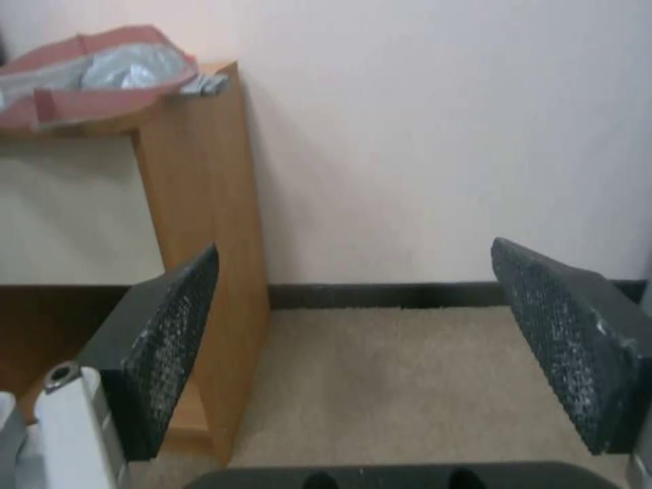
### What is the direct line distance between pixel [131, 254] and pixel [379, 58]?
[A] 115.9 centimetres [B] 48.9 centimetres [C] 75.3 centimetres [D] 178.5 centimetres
B

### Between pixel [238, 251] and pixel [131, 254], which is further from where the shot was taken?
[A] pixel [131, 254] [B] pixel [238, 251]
B

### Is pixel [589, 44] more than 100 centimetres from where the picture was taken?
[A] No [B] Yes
A

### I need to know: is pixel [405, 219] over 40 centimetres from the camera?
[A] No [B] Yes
B

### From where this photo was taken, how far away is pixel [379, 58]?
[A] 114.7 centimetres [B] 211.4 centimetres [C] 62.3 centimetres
C

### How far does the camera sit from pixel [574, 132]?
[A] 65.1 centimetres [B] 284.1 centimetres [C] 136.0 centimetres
A

